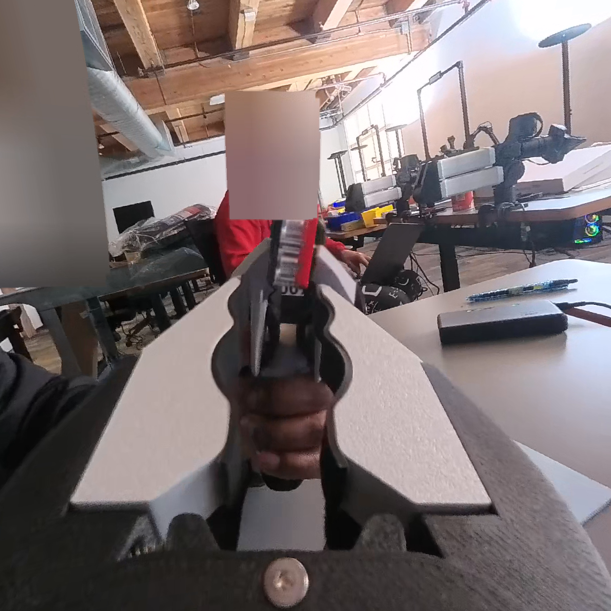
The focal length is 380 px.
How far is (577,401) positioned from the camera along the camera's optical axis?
12.52 inches

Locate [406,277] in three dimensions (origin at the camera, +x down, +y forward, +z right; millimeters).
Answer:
(-105, 1563, 401)

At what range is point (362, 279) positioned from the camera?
4.510ft

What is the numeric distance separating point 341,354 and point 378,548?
4.8 centimetres

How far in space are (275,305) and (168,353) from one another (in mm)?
133

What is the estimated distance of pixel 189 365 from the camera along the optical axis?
0.09 m

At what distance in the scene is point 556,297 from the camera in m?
0.54

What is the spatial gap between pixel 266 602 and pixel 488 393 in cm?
35.5

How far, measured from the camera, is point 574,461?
0.851 feet

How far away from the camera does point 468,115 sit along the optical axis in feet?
15.40

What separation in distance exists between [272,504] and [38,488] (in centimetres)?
24.9

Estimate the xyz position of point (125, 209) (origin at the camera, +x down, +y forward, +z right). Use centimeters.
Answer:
(-98.9, 398.9, -190.0)

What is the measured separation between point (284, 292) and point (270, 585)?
0.609 feet

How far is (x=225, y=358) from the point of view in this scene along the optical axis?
9.9 cm

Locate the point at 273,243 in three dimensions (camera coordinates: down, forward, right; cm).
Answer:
(-2.4, 15.0, -1.3)

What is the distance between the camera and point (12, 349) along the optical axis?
202.7 centimetres

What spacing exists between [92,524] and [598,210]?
1326 mm

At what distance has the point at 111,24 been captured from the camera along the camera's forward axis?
414.0 centimetres
